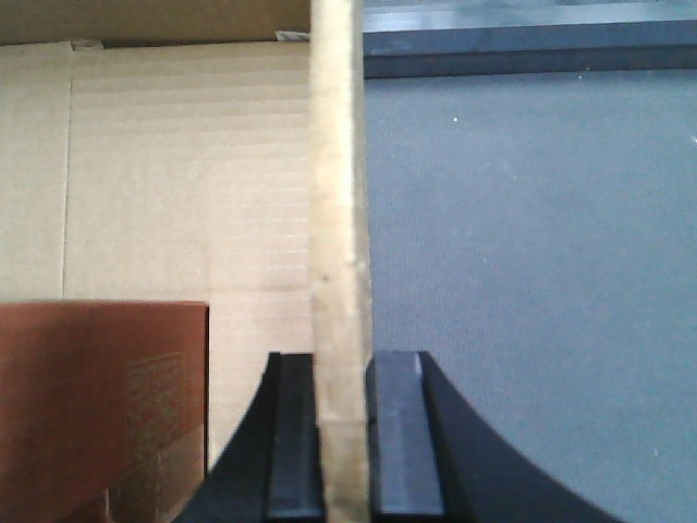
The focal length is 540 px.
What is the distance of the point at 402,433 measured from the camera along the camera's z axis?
0.288ft

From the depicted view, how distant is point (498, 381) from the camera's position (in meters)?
0.499

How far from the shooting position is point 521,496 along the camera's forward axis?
0.068 m

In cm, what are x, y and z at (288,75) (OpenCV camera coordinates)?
(-3.3, -9.2, 29.5)

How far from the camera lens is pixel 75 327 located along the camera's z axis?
6.30 inches

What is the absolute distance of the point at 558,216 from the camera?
60.0cm

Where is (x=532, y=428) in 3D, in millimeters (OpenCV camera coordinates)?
(161, 162, 476)

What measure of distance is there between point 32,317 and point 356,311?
104mm

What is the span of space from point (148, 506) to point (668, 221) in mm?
585

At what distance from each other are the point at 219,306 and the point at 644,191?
1.761ft

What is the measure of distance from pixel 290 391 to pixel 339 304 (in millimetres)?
24

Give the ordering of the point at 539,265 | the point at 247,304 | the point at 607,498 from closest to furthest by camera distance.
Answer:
the point at 247,304 → the point at 607,498 → the point at 539,265

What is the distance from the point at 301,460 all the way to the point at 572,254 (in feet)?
1.789

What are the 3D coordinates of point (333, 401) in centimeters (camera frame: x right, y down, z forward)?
(-0.2, 2.4, 8.2)

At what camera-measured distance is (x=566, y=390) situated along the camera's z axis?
489 mm

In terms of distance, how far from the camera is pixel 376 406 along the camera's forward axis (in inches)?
3.63

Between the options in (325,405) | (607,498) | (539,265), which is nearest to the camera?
(325,405)

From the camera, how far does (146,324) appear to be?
208 millimetres

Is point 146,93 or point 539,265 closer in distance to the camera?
point 146,93

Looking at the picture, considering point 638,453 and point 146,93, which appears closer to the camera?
point 146,93

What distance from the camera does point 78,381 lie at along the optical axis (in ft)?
0.529

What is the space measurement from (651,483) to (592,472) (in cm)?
4.7

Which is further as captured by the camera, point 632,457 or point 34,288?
point 632,457
